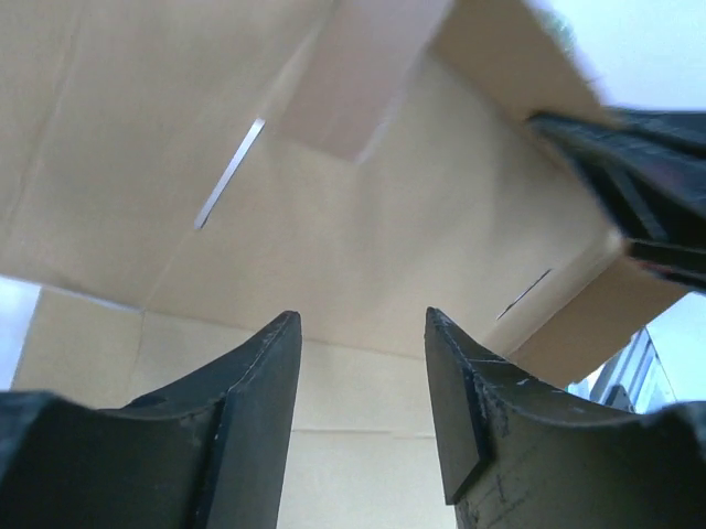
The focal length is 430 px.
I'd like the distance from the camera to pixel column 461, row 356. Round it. approximately 0.10 metres
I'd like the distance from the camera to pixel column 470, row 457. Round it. approximately 0.08 metres
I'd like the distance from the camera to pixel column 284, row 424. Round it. approximately 0.12 metres
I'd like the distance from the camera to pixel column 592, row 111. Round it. approximately 0.17 metres
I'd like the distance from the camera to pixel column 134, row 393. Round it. approximately 0.21 metres
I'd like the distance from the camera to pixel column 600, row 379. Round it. approximately 0.58 metres
